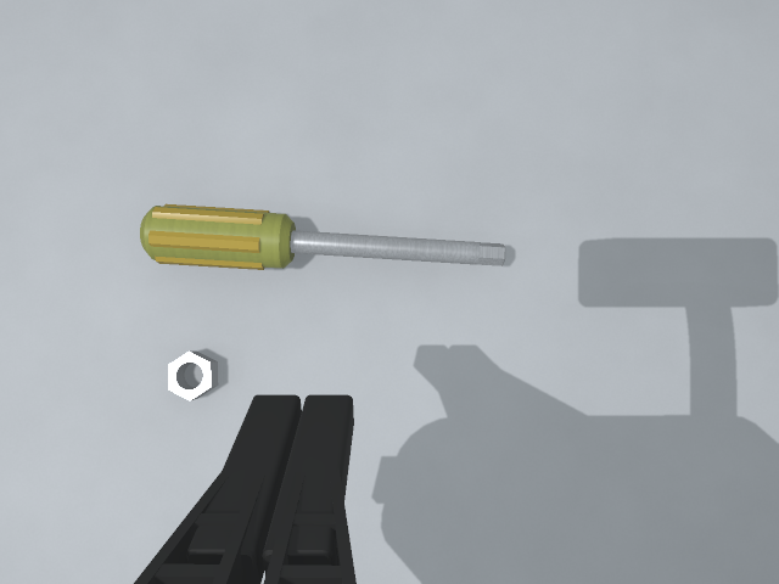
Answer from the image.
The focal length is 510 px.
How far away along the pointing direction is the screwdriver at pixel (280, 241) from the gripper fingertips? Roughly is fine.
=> 8 cm
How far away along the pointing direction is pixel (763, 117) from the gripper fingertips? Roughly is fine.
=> 13 cm
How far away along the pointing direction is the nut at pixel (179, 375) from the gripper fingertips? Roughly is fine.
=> 7 cm
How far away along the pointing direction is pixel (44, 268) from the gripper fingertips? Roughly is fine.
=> 9 cm
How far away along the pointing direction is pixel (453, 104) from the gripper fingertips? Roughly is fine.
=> 13 cm
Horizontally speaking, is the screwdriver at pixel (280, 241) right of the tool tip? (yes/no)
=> no
